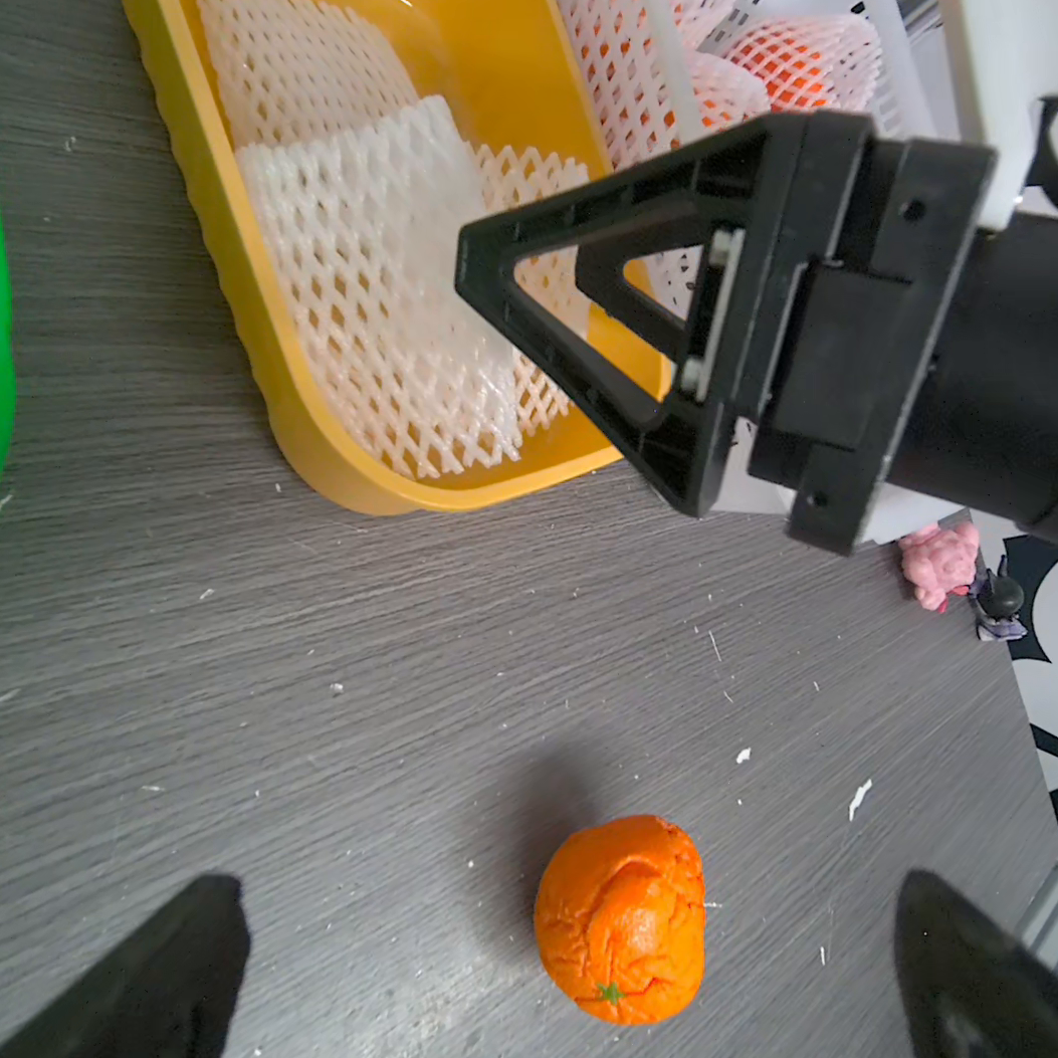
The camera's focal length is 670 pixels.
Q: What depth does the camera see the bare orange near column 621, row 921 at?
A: About 22.9 cm
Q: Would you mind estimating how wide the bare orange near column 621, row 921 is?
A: About 6.2 cm
